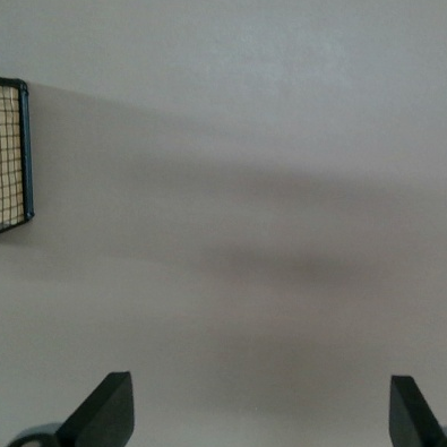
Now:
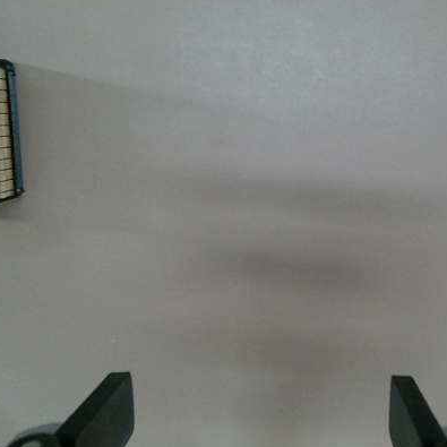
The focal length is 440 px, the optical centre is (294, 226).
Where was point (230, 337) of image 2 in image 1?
[249, 367]
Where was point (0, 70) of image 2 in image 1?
[14, 91]
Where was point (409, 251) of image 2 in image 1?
[436, 281]
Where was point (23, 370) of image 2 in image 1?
[31, 401]
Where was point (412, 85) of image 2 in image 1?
[444, 112]
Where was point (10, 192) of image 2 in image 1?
[20, 218]
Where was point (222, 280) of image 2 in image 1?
[243, 309]
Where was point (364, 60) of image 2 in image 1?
[396, 86]
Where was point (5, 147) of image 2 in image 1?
[16, 171]
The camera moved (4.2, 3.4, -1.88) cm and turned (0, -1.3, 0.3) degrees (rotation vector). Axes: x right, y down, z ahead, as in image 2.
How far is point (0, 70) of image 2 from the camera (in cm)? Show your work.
Same point in image 1: (14, 91)
Lens distortion: too large to triangulate
Depth by eye ≈ 48.8 cm
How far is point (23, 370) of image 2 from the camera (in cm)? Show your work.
Same point in image 1: (31, 401)
Lens distortion: small
Without the rotation = (31, 401) rotated by (0, 1.3, -0.3) degrees = (45, 400)
Parallax in y = 400 - 370 = 30 px
Pixels from centre = 400 - 226 = 174 px
Depth = (focal length · move down - pixels from centre · move ahead) / parallax = (440 · 3.4 - 174 · (-1.88)) / 30 = (1496 - (-327.12)) / 30 = 1823.12 / 30 = 60.8 cm
